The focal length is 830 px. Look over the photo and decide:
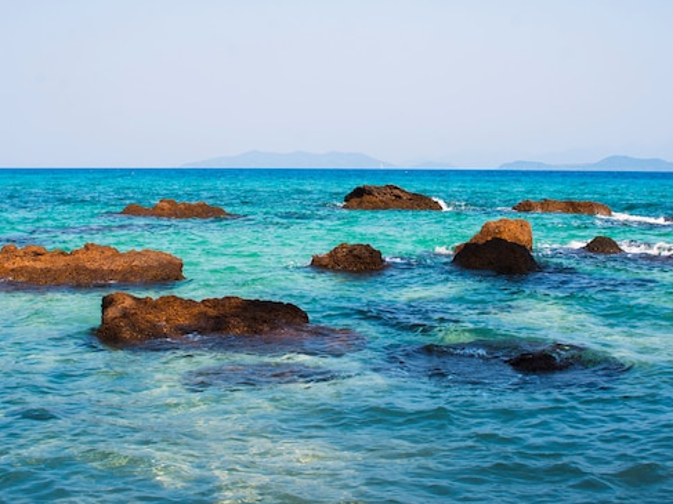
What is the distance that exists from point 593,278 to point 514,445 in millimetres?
13900

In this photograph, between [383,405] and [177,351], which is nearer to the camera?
[383,405]

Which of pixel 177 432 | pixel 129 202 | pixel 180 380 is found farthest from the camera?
pixel 129 202

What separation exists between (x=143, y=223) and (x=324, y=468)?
3246 cm

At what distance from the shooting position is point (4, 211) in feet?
158

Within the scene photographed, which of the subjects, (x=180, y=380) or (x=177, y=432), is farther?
(x=180, y=380)

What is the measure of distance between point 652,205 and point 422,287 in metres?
45.3

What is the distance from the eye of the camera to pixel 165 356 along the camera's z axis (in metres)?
13.0

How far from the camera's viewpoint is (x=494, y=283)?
21.1 meters

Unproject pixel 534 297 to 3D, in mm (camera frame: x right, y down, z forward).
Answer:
(4529, 1046, 19017)

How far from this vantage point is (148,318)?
14.5 metres

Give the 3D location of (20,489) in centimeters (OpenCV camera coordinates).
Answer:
(-308, 232, 806)

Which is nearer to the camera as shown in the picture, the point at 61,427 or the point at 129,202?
the point at 61,427

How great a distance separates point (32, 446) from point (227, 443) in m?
2.14

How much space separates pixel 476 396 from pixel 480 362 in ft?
6.30

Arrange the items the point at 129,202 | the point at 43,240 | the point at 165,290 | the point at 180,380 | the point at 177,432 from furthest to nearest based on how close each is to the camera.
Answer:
the point at 129,202
the point at 43,240
the point at 165,290
the point at 180,380
the point at 177,432

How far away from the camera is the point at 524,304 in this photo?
59.5ft

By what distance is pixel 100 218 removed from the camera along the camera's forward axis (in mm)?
43051

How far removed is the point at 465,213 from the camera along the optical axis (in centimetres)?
4867

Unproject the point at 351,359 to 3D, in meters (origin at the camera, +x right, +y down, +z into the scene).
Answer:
(0.24, 1.70, 13.08)

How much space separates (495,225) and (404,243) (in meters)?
5.75

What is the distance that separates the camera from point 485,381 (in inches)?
460

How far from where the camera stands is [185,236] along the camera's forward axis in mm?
33055
